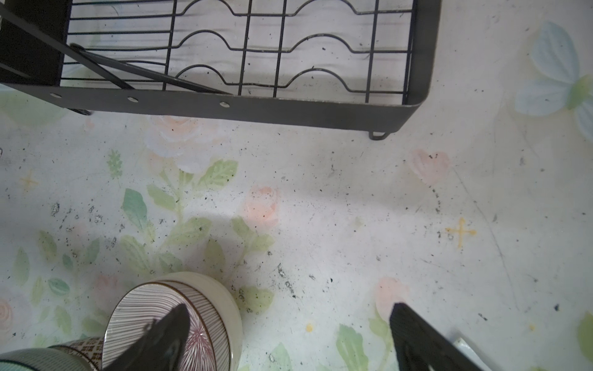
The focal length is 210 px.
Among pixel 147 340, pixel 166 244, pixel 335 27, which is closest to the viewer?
pixel 147 340

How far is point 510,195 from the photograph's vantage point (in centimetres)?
19.1

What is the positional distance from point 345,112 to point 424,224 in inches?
5.18

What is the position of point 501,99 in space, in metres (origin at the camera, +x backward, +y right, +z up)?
(-0.196, 0.199, 0.086)

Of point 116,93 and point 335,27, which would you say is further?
point 335,27

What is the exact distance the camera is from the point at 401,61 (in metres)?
0.21

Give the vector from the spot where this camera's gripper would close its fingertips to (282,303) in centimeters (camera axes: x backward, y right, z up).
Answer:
(-12.8, -0.7, -5.6)

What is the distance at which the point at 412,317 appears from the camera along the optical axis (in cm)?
8.0

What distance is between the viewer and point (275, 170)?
22.8 cm

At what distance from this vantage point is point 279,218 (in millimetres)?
226

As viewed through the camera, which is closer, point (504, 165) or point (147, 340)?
point (147, 340)

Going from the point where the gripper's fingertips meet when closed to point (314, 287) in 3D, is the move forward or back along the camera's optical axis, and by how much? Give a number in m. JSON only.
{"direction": "forward", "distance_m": 0.123}

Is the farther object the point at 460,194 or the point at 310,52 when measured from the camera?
the point at 310,52

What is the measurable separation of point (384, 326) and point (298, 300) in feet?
0.29

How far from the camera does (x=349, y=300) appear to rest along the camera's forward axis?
21.1 centimetres

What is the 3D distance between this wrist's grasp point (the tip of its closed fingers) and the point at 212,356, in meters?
0.09

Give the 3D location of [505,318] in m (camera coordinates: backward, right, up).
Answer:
(-0.188, 0.196, -0.103)

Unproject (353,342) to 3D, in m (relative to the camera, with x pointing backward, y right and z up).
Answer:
(-0.209, 0.064, -0.137)

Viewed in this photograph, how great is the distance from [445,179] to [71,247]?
44.9 centimetres

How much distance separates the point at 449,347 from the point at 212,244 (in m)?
0.22

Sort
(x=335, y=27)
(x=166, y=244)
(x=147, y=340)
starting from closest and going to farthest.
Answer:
(x=147, y=340) < (x=335, y=27) < (x=166, y=244)

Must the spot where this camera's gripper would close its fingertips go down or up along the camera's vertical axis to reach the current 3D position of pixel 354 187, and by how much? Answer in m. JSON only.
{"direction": "up", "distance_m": 0.059}

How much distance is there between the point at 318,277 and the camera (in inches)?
8.53

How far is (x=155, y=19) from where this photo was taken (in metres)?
0.26

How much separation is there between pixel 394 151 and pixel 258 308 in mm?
211

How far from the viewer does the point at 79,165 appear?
0.27m

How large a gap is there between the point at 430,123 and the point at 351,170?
87 mm
